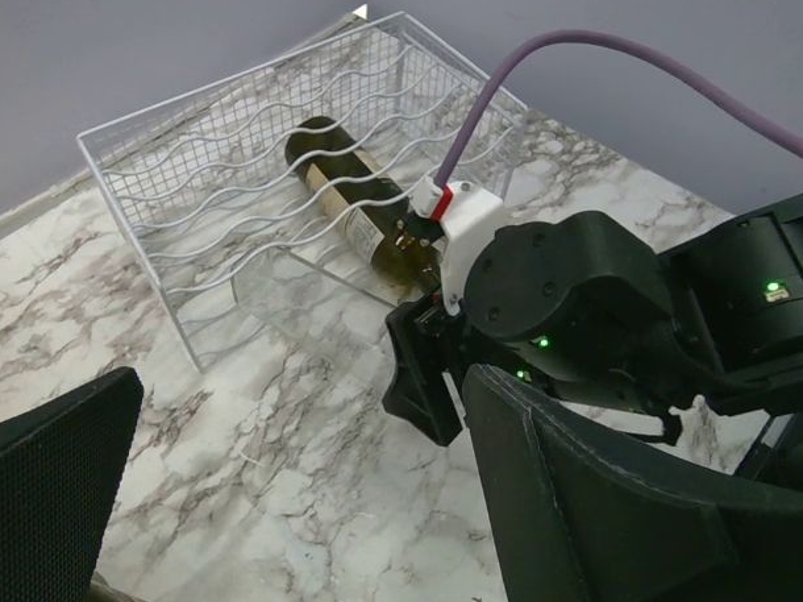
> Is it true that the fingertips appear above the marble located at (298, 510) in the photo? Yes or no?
Yes.
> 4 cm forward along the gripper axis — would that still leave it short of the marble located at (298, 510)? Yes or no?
yes
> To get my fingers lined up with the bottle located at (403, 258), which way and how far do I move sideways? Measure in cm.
Around 8.0 cm to the right.
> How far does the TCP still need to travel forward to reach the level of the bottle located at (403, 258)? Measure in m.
Still 0.299 m.
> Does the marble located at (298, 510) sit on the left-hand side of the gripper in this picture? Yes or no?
yes
